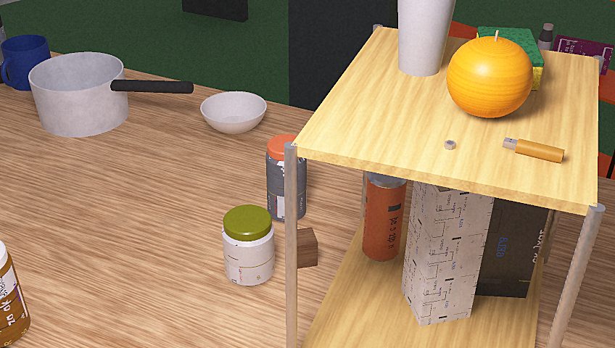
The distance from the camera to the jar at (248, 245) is 87.0 centimetres.
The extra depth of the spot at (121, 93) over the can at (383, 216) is 36.0 centimetres.
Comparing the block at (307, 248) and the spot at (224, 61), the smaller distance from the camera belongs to the block at (307, 248).
